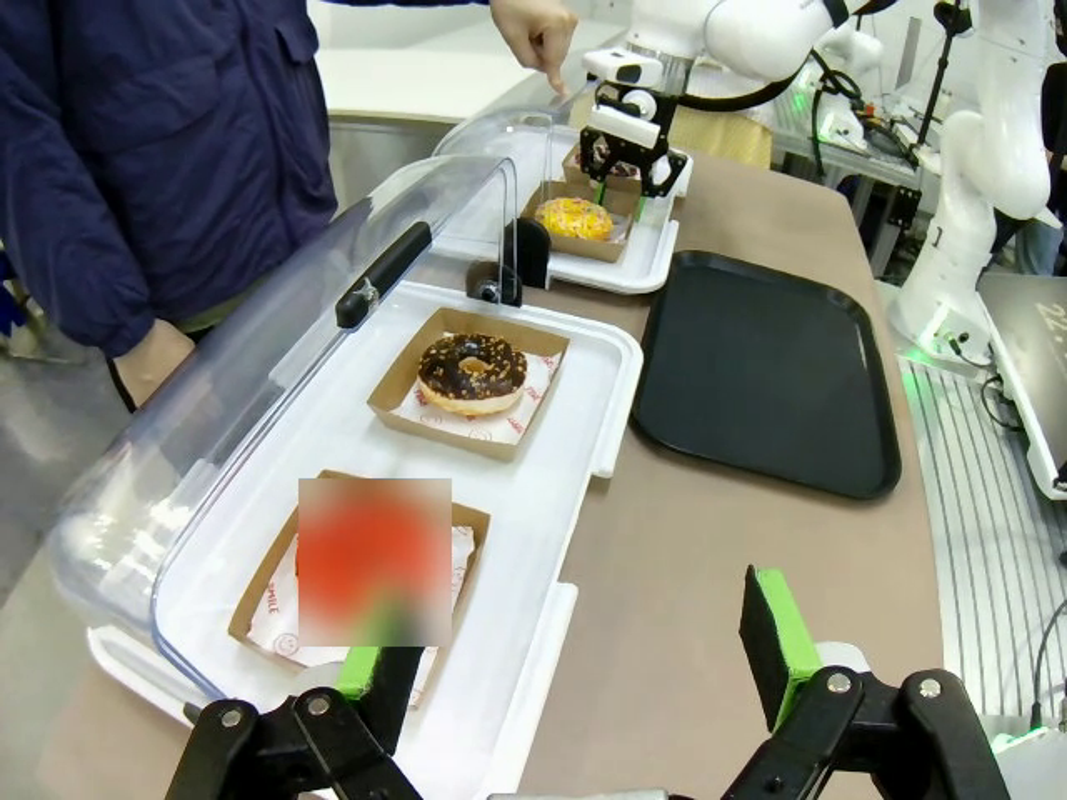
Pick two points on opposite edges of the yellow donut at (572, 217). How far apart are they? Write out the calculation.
Real size ≈ 9.4 cm
Edge pixels: (535, 213), (611, 222)
Size in pixels = √((611 − 535)² + (222 − 213)²) = 77 px
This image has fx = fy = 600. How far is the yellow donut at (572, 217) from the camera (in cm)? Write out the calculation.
Distance from the camera = focal length × real size ÷ size in pixels = 600 × 9.4 ÷ 77 = 73.2 cm
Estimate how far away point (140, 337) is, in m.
0.536
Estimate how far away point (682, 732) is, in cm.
33.3
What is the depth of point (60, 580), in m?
0.216
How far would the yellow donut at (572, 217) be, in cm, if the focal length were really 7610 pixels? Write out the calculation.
Distance from the camera = focal length × real size ÷ size in pixels = 7610 × 9.4 ÷ 77 = 929.0 cm
